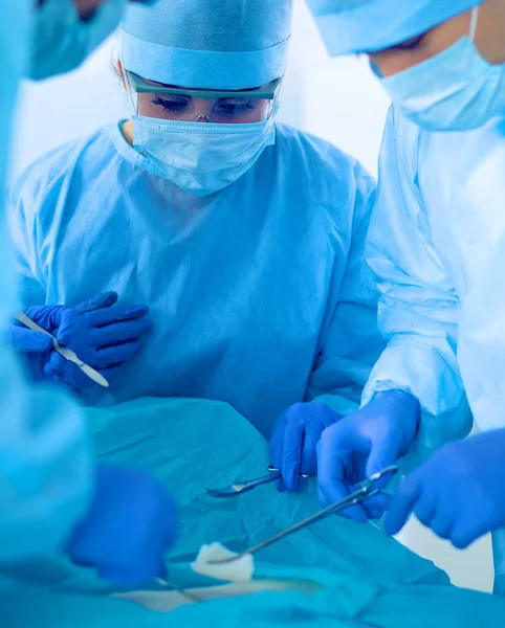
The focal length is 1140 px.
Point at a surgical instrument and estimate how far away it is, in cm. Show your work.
Location: (324, 513)
Edges: (209, 563), (397, 471)
Apparent size = √((397 - 209)² + (563 - 471)²) = 209 px
Actual size ≈ 17.9 cm
Distance = focal length · actual size / apparent size = 1140 · 17.9 / 209 = 97.6 cm
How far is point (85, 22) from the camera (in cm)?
81.6
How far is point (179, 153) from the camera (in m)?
1.162
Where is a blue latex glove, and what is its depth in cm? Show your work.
Location: (84, 337)
Edges: (15, 349), (151, 324)
Apparent size = √((151 - 15)² + (349 - 324)²) = 138 px
Actual size ≈ 14.5 cm
Distance = focal length · actual size / apparent size = 1140 · 14.5 / 138 = 119.8 cm
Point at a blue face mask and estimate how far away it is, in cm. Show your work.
Location: (201, 151)
Edges: (135, 149), (270, 144)
Apparent size = √((270 - 135)² + (149 - 144)²) = 135 px
Actual size ≈ 13.8 cm
Distance = focal length · actual size / apparent size = 1140 · 13.8 / 135 = 116.5 cm
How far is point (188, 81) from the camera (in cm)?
112.8
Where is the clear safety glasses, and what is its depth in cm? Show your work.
Location: (201, 103)
Edges: (130, 97), (273, 107)
Apparent size = √((273 - 130)² + (107 - 97)²) = 143 px
Actual size ≈ 14.7 cm
Distance = focal length · actual size / apparent size = 1140 · 14.7 / 143 = 117.2 cm
